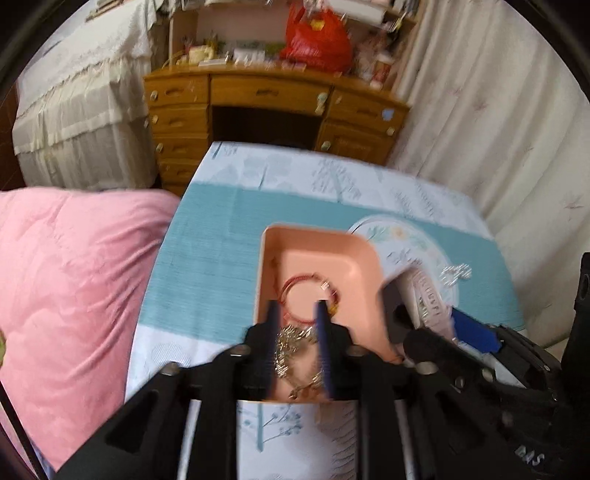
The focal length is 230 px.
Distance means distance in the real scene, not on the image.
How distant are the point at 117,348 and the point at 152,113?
1.002 meters

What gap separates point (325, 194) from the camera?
0.354 metres

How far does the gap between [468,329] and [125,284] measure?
1.683ft

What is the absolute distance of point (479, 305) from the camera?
27.6 cm

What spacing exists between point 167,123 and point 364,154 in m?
0.936

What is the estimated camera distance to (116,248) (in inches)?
14.55

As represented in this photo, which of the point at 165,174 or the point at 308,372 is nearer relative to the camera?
the point at 308,372

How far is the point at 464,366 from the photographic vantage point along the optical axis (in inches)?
2.82

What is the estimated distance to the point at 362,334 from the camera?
22.7 centimetres

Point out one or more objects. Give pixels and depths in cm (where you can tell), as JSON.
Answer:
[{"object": "pink tray", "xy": [354, 266], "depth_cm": 27.7}, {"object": "red cord bracelet", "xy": [308, 294]}, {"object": "wooden desk", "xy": [273, 96], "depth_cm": 75.2}, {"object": "pink quilt", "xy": [74, 277]}]

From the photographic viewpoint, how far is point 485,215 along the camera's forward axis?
455 millimetres

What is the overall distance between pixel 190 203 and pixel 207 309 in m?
0.164

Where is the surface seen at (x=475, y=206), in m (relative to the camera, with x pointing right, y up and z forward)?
(0.485, 0.116, 0.456)

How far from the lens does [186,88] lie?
695mm

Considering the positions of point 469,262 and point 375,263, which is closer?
point 375,263

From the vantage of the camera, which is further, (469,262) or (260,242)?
(469,262)

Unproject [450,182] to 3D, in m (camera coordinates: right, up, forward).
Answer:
(0.514, 0.223, 0.593)

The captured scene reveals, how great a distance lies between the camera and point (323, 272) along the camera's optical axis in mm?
268
